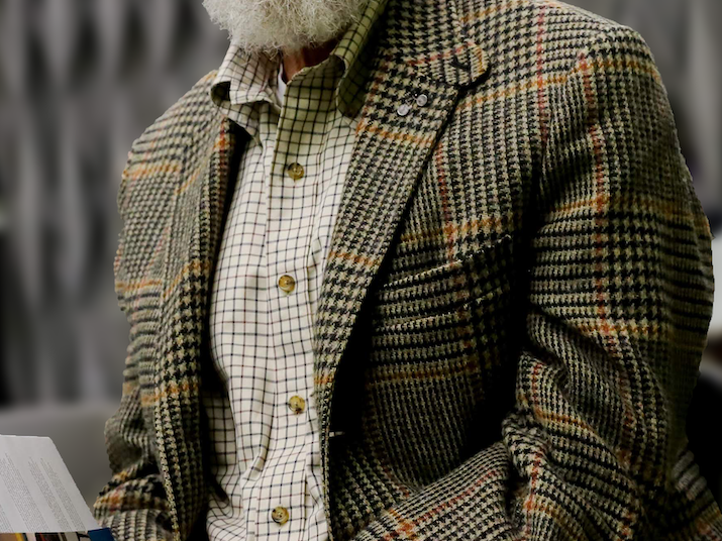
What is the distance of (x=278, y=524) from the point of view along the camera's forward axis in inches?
44.7

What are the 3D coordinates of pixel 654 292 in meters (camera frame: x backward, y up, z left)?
(-1.09, -0.01, -0.18)

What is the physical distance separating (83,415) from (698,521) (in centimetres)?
129

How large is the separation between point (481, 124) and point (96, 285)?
5991mm

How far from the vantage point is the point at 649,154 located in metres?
1.10

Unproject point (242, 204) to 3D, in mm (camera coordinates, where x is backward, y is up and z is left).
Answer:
(-1201, 44, 77)

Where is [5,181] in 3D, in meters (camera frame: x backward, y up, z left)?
(-7.24, 0.35, 1.39)

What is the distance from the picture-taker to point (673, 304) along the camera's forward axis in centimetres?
111

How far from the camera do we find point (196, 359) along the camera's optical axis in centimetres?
117

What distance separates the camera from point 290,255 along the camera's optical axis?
3.81ft

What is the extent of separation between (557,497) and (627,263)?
0.14 meters

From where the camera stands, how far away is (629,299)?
42.5 inches

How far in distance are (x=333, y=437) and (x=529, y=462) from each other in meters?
0.12

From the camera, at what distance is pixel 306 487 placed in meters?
1.13

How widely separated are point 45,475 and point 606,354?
0.35m

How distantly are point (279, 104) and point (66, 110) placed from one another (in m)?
5.95

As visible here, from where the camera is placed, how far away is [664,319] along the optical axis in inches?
43.0

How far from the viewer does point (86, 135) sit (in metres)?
6.99
